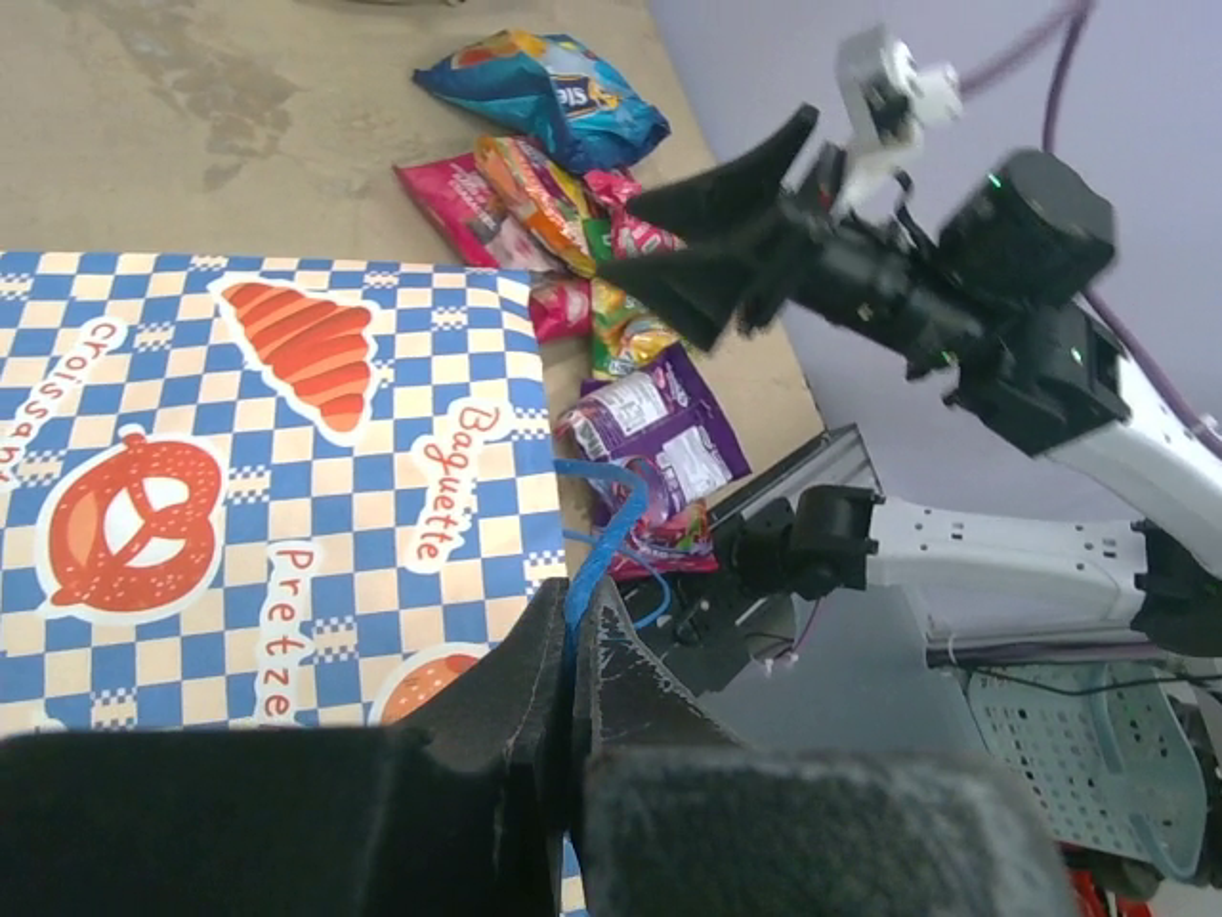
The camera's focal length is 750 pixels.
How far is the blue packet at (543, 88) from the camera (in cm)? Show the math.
Real size ≈ 17.7 cm
Opposite edges: (467, 46), (651, 150)
Apparent size = sqrt((651 - 467)^2 + (150 - 46)^2) = 211 px
Distance = focal length * real size / apparent size = 750 * 17.7 / 211 = 62.9 cm
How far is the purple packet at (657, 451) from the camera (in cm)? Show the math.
Real size ≈ 11.8 cm
Opposite edges: (618, 381), (688, 506)
Apparent size = sqrt((688 - 618)^2 + (506 - 381)^2) = 143 px
Distance = focal length * real size / apparent size = 750 * 11.8 / 143 = 61.9 cm
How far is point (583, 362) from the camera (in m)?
0.650
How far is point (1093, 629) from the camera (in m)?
0.800
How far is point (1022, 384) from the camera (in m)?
0.389
